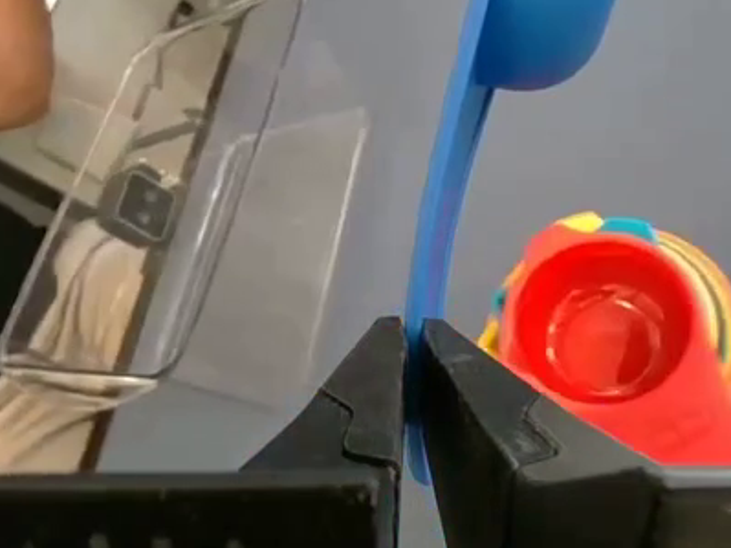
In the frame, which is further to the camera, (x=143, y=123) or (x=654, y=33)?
(x=143, y=123)

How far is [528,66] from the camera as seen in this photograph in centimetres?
10.2

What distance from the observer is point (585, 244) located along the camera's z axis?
210mm

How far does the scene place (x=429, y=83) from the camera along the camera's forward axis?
1.366 ft

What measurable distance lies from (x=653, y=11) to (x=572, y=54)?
296mm

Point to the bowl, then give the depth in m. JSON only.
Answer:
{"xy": [554, 6], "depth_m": 0.096}

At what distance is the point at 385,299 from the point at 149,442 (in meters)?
0.183

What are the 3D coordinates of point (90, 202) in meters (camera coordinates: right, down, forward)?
(-0.184, -0.048, 0.398)

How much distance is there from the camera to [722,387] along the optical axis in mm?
177

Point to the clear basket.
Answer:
(160, 198)

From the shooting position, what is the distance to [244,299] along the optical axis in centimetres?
35.6

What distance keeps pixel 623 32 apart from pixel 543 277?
211 mm

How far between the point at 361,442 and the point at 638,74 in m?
0.326

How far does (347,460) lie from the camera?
6.1cm

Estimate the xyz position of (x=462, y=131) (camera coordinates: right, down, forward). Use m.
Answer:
(0.017, -0.024, 0.102)

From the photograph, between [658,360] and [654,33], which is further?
[654,33]

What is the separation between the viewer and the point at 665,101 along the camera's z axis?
0.306m

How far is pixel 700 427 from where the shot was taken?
175mm

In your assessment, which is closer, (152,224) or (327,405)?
(327,405)
